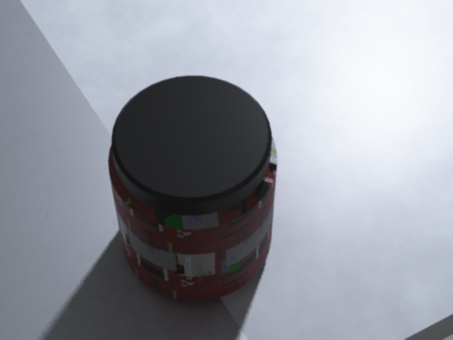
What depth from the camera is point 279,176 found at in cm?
57.2

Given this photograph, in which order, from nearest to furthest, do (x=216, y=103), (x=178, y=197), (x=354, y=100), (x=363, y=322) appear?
(x=178, y=197) → (x=216, y=103) → (x=363, y=322) → (x=354, y=100)

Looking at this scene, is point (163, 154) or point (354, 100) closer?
point (163, 154)

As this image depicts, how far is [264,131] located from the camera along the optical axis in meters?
0.463

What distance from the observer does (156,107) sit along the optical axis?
18.57 inches

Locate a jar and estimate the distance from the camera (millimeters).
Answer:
[194,186], 444 millimeters

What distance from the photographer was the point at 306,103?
1.984 ft

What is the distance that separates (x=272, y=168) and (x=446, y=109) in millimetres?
181

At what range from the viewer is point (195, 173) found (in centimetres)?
44.8

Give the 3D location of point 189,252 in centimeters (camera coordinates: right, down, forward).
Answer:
(-1.9, 4.2, 47.2)

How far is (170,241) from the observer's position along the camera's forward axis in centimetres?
46.5

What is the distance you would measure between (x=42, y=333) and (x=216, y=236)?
0.121 m

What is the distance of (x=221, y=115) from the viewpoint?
469mm

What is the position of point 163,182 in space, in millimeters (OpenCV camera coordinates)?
(-30, 6, 445)

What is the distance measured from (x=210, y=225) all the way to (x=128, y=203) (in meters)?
0.043

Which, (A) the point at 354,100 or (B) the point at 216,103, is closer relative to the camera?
(B) the point at 216,103

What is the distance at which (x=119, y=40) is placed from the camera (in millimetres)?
637

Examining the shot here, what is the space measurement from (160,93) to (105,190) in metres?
0.109
